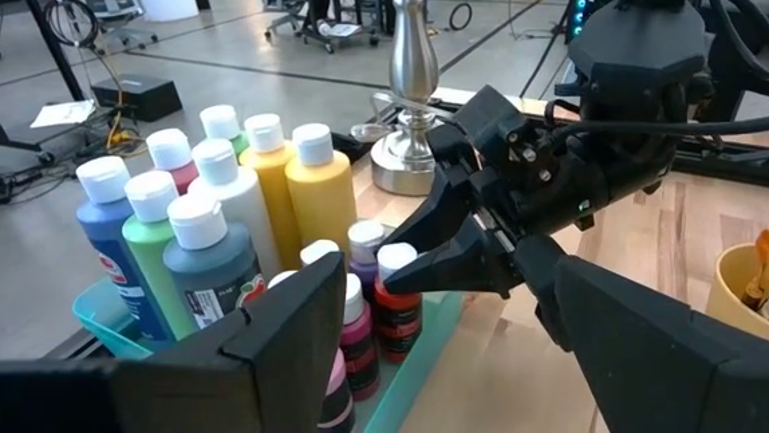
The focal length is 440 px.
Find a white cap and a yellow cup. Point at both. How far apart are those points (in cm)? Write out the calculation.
White cap: pixel (103, 173), depth ~ 28.1 cm
Yellow cup: pixel (737, 266), depth ~ 27.5 cm
Difference in the image plane ~ 41.4 cm
Depth difference = 28.1 - 27.5 = 0.6 cm
Total distance = sqrt(difference in the image plane**2 + depth difference**2) = sqrt(41.4**2 + 0.6**2) = 41.4 cm
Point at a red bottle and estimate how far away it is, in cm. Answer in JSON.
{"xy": [169, 146], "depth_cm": 31.7}
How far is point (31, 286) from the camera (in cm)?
168.2
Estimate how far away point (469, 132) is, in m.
0.249
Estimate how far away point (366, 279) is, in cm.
31.8
